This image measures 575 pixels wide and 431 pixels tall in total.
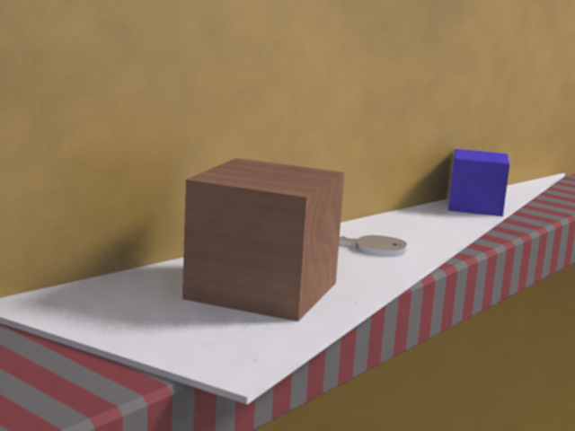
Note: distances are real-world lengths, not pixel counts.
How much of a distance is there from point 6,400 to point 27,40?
0.113 m

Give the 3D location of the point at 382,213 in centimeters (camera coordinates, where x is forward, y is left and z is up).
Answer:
(42.3, -4.5, 0.1)

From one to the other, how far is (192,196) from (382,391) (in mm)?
2077

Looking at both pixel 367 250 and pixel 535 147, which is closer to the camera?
pixel 367 250

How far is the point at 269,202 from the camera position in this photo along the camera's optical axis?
279mm

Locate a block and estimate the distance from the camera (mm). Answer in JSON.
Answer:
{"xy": [479, 182], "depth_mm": 428}

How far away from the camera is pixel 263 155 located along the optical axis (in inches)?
14.15

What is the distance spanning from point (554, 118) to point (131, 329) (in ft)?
1.089

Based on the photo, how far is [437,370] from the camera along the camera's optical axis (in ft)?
7.995

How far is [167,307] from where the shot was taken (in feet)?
0.955

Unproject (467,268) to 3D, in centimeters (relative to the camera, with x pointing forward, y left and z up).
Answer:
(36.5, -7.4, -2.2)

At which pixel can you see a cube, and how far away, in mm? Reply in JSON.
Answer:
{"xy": [261, 237], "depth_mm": 283}

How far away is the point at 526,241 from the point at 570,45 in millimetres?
160

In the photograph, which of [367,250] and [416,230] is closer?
[367,250]

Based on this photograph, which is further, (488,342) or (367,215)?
(488,342)

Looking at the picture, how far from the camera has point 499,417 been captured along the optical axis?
86.45 inches

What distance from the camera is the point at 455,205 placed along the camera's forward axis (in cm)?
43.3

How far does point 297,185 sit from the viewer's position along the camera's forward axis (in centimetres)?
28.9

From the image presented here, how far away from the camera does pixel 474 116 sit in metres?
0.459
